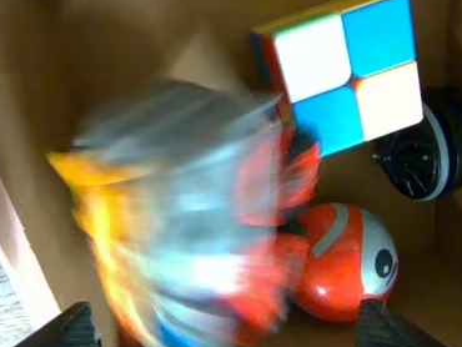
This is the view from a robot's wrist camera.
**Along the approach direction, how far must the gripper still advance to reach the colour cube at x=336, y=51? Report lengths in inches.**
approximately 3.2 in

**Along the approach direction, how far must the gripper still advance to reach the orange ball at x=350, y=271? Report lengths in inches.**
approximately 2.9 in

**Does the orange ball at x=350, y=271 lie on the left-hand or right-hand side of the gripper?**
right

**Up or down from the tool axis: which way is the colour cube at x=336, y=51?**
up

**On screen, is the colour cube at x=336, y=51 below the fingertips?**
no

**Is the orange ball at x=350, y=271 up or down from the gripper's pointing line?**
down

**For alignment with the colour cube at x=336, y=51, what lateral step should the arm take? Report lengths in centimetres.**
3.9 cm to the right

